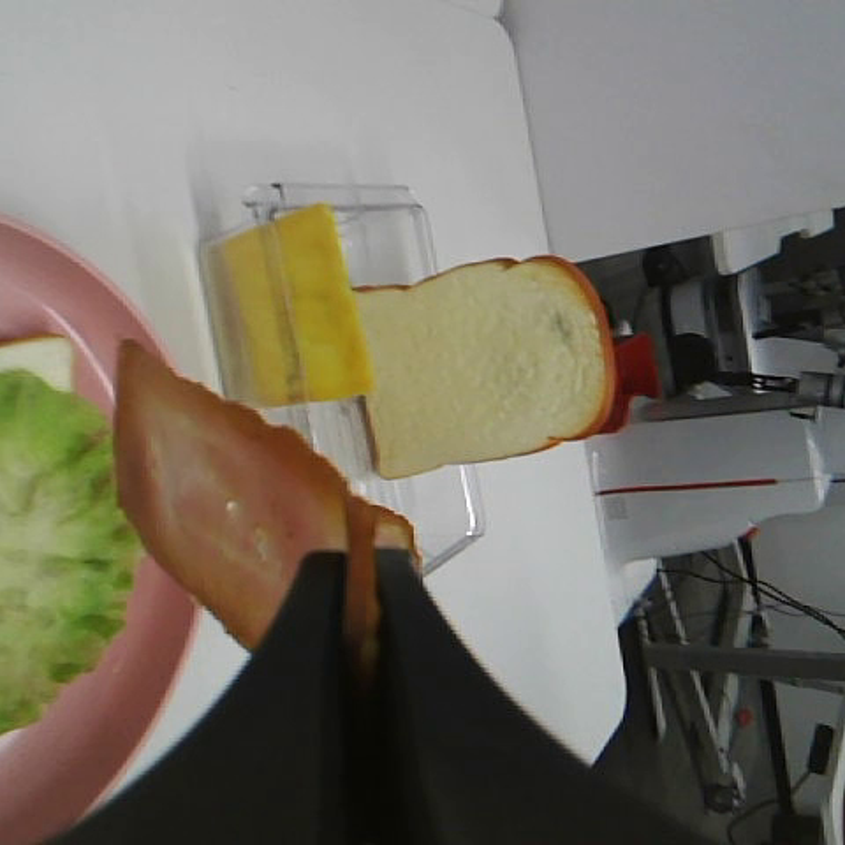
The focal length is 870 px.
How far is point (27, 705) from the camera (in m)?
0.280
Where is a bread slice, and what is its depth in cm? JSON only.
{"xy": [490, 351], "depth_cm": 44.1}
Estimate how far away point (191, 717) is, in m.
0.366
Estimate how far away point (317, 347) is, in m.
0.362
